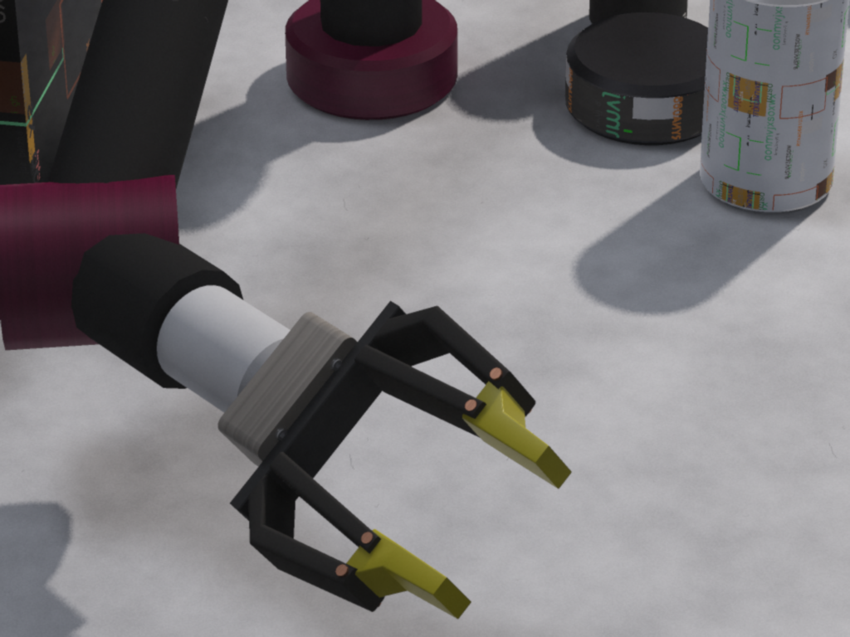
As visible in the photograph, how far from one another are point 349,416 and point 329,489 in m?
0.136

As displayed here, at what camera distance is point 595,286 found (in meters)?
1.385

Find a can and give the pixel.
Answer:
[638, 78]

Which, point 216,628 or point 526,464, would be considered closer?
point 526,464

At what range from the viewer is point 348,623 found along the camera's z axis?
1.184 meters

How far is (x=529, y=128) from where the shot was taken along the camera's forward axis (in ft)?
4.940

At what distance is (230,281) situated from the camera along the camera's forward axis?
3.866ft

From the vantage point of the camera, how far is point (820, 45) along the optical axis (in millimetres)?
1384

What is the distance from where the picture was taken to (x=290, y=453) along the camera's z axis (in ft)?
3.643

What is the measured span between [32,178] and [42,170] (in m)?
0.017

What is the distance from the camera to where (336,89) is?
1.502m

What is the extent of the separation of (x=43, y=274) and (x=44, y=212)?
2.6cm

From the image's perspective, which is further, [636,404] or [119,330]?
[636,404]

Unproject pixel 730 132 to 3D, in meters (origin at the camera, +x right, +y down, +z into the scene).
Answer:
(0.147, -0.090, 1.416)

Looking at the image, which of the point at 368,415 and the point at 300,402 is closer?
the point at 300,402

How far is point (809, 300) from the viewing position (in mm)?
1375

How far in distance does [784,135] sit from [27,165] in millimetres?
362

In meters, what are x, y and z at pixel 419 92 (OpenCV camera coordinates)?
(-0.003, -0.116, 1.508)
